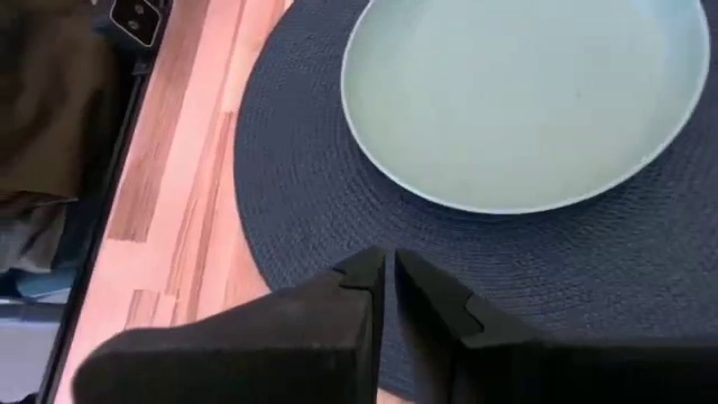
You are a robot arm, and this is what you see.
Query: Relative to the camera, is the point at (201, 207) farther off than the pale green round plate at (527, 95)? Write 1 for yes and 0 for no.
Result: 1
